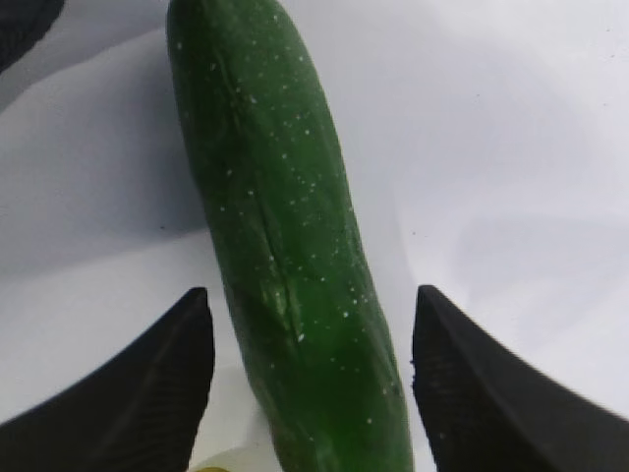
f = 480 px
TCP correction for the cucumber seen at (281,245)	0.7 centimetres left, then 2.0 centimetres up.
the cucumber seen at (281,245) range from camera	11.5 centimetres.
